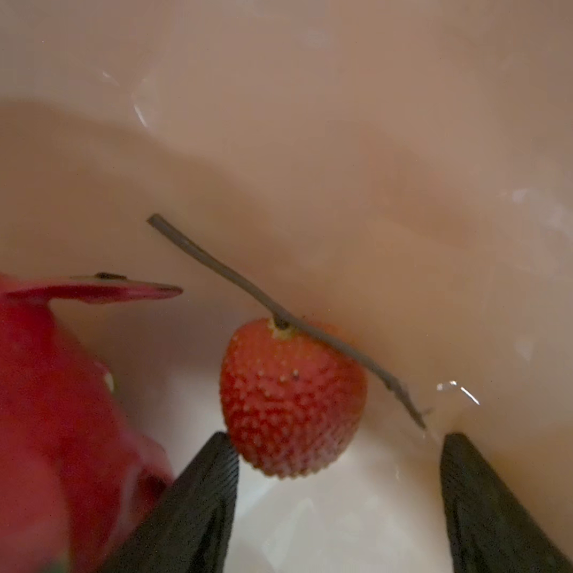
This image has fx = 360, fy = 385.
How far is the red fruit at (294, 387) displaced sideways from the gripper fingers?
12 millimetres left
